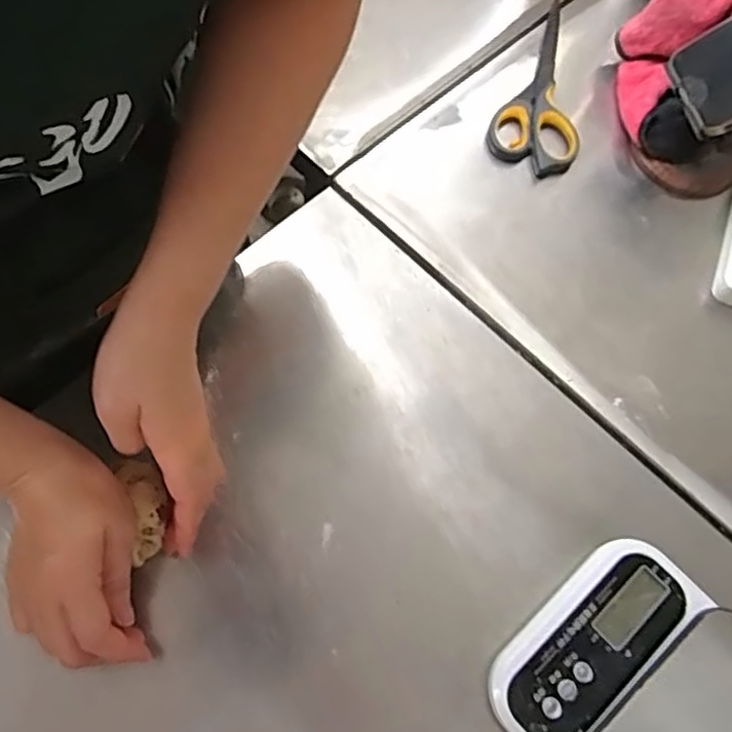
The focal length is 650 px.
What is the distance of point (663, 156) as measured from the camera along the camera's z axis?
1.878 ft

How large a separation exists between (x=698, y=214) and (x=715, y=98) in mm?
94

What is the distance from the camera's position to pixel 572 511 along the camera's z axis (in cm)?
45.6

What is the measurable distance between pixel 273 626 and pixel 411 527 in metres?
0.110

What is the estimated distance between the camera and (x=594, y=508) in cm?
45.7

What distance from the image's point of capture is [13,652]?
380mm

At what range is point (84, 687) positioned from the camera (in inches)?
14.87

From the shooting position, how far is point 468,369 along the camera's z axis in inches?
19.21

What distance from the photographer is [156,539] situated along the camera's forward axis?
39.1cm

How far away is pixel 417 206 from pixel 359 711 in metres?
0.377

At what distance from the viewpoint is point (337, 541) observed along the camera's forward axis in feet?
1.406

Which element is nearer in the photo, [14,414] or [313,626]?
[14,414]

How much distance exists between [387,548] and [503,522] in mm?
80

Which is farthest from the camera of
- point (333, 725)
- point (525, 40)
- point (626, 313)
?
point (525, 40)

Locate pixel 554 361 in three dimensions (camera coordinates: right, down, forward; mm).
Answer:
(135, -1, 495)

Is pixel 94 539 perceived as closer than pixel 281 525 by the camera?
Yes

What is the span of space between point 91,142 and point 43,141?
1.02 inches

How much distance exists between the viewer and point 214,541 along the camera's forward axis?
1.390 feet

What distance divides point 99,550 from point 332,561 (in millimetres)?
149

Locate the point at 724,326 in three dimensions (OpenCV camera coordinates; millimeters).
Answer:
(272, -28, 536)

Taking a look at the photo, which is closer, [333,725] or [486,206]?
[333,725]

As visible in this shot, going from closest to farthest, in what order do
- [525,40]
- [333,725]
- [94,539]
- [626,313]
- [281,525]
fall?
[94,539]
[333,725]
[281,525]
[626,313]
[525,40]

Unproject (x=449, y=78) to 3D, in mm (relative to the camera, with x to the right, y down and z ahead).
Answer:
(69, -252, 598)
